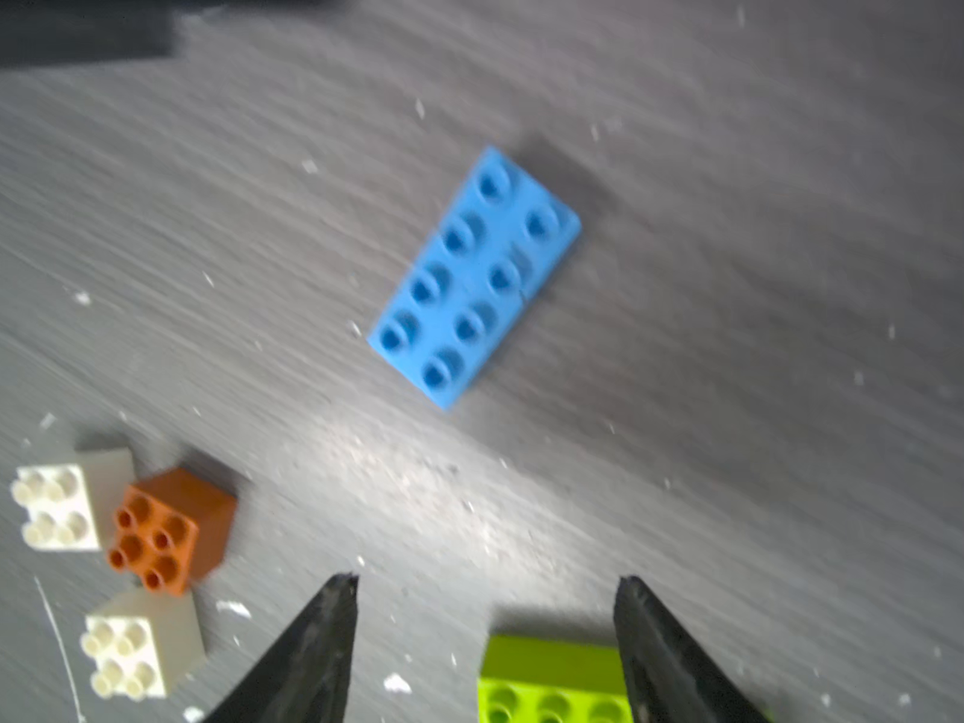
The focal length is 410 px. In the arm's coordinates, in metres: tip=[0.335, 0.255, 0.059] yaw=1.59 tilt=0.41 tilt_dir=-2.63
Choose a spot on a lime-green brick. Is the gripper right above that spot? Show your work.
Lime-green brick: at (544, 681)
Where the gripper would land: (546, 510)
Error right in the image ≈ 0.002 m
Error up in the image ≈ -0.046 m
Image right, in the arm's axes = (cos(yaw), sin(yaw)) = (cos(1.59), sin(1.59)) = (-0.019, 1.000)
Image up, in the arm's axes = (-sin(yaw), cos(yaw)) = (-1.000, -0.019)
Move = error right × image right + error up × image up = 0.002 × (-0.019, 1.000) + (-0.046) × (-1.000, -0.019) = (0.046, 0.003) m
New position = tip + move = (0.335, 0.255) + (0.046, 0.003) = (0.381, 0.258) m
Distance to move = √(0.046² + 0.003²) = 0.046 m
Lined up (within 0.02 m)? 0.046 ≥ 0.02, so no
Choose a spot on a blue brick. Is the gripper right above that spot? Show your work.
Blue brick: at (496, 247)
Where the gripper would land: (546, 510)
Error right in the image ≈ -0.012 m
Error up in the image ≈ 0.078 m
Image right, in the arm's axes = (cos(yaw), sin(yaw)) = (cos(1.59), sin(1.59)) = (-0.019, 1.000)
Image up, in the arm's axes = (-sin(yaw), cos(yaw)) = (-1.000, -0.019)
Move = error right × image right + error up × image up = -0.012 × (-0.019, 1.000) + 0.078 × (-1.000, -0.019) = (-0.078, -0.013) m
New position = tip + move = (0.335, 0.255) + (-0.078, -0.013) = (0.257, 0.242) m
Distance to move = √((-0.078)² + (-0.013)²) = 0.079 m
Lined up (within 0.02 m)? 0.079 ≥ 0.02, so no
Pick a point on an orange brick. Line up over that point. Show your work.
Orange brick: at (175, 516)
Where the gripper would land: (546, 510)
Error right in the image ≈ -0.132 m
Error up in the image ≈ -0.007 m
Image right, in the arm's axes = (cos(yaw), sin(yaw)) = (cos(1.59), sin(1.59)) = (-0.019, 1.000)
Image up, in the arm's axes = (-sin(yaw), cos(yaw)) = (-1.000, -0.019)
Move = error right × image right + error up × image up = -0.132 × (-0.019, 1.000) + (-0.007) × (-1.000, -0.019) = (0.010, -0.132) m
New position = tip + move = (0.335, 0.255) + (0.010, -0.132) = (0.345, 0.123) m
Distance to move = √(0.010² + (-0.132)²) = 0.132 m
Lined up to begin with (within 0.02 m)? 0.132 ≥ 0.02, so no
